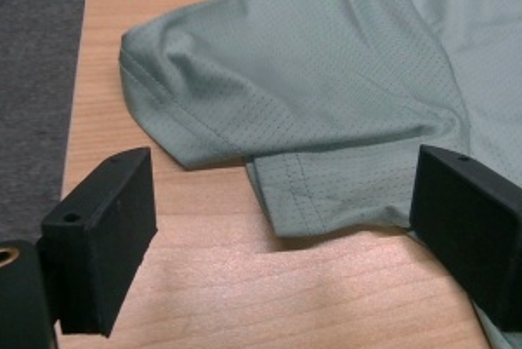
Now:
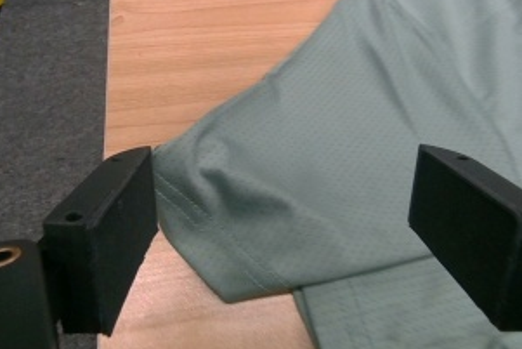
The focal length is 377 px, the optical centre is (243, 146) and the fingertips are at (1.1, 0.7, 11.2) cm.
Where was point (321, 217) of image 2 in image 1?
[274, 97]
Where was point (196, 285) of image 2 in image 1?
[159, 155]
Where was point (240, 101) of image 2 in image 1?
[209, 6]
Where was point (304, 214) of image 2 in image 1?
[258, 93]
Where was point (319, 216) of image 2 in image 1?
[272, 96]
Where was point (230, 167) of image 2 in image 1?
[194, 52]
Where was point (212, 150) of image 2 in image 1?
[179, 39]
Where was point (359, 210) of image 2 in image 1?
[311, 99]
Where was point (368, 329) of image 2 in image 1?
[310, 190]
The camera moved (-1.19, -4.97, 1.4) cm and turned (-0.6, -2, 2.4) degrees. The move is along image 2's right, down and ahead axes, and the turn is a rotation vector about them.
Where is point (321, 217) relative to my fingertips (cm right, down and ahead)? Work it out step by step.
Match in image 1: (274, 97)
Lens distortion: small
Corrected for the turn = (274, 97) rotated by (0.6, 2, -2.4) degrees = (285, 91)
Disparity in y = 91 − 217 = -126 px
Pixels from centre = 91 − 146 = -55 px
Depth = (focal length × move down − pixels from centre × move ahead) ÷ disparity = (377 × (-4.97) − (-55) × 1.4) ÷ (-126) = (-1873.69 − (-77)) ÷ (-126) = -1796.69 ÷ (-126) = 14.3 cm
Right of the camera = (x − centre x) × depth ÷ focal length = (321 − 243) × 14.3 ÷ 377 = 3.0 cm
Down from the camera = (y − centre y) × depth ÷ focal length = (217 − 146) × 14.3 ÷ 377 = 2.7 cm
Offset = (right, down, depth) − fingertips = (3.0, 2.7, 14.3) − (1.1, 0.7, 11.2) = (1.9, 2.0, 3.1) cm
Between the fingers? no
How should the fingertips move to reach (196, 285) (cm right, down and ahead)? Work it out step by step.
Match in image 1: (159, 155)
Lens distortion: small
Corrected for the turn = (159, 155) rotated by (0.6, 2, -2.4) degrees = (173, 154)
Disparity in y = 154 − 285 = -131 px
Pixels from centre = 154 − 146 = 8 px
Depth = (focal length × move down − pixels from centre × move ahead) ÷ disparity = (377 × (-4.97) − 8 × 1.4) ÷ (-131) = (-1873.69 − 11.2) ÷ (-131) = -1884.89 ÷ (-131) = 14.4 cm
Right of the camera = (x − centre x) × depth ÷ focal length = (196 − 243) × 14.4 ÷ 377 = -1.8 cm
Down from the camera = (y − centre y) × depth ÷ focal length = (285 − 146) × 14.4 ÷ 377 = 5.3 cm
Offset = (right, down, depth) − fingertips = (-1.8, 5.3, 14.4) − (1.1, 0.7, 11.2) = (-2.9, 4.6, 3.2) cm
Between the fingers? no
